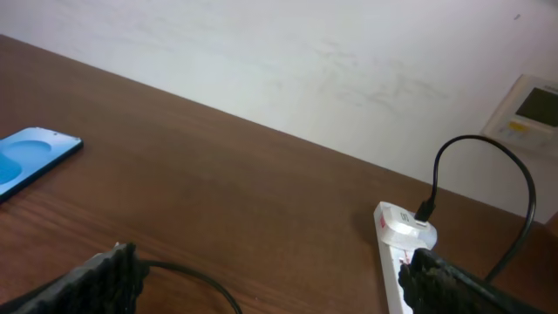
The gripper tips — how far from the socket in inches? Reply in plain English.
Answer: Something like 12.1 in.
